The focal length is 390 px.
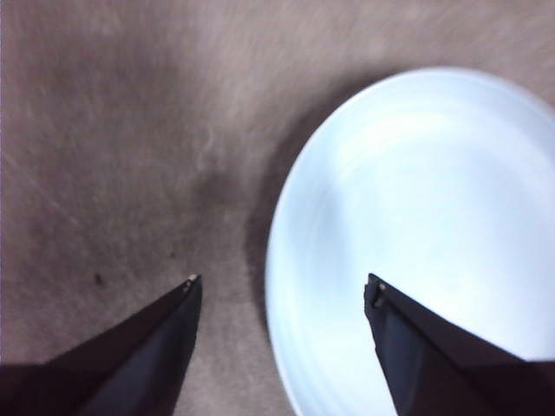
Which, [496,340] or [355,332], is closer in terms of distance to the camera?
[355,332]

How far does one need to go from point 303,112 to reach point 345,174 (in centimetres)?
3.9

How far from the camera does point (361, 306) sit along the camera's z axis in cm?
18.7

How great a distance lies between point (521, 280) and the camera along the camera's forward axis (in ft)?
0.71

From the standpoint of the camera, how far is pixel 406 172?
0.671 ft

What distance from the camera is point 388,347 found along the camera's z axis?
11.5cm

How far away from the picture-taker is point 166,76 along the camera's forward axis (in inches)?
7.14

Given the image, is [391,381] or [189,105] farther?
[189,105]

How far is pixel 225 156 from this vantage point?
18.4 cm

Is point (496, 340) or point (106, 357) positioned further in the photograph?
point (496, 340)

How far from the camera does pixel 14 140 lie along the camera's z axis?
15.9cm

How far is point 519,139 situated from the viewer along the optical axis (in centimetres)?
21.9

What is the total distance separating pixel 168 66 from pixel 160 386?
0.14 m

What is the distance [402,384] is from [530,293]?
0.494 feet

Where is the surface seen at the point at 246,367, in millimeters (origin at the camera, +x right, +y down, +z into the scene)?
(-16, 69, 172)

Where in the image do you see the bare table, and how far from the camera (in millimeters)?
(113, 172), 168 millimeters

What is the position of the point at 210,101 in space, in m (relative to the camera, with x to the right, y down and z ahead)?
(-0.035, -0.050, 0.186)

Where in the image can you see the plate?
[417, 217]

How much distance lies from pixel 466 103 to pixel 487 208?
0.06 metres
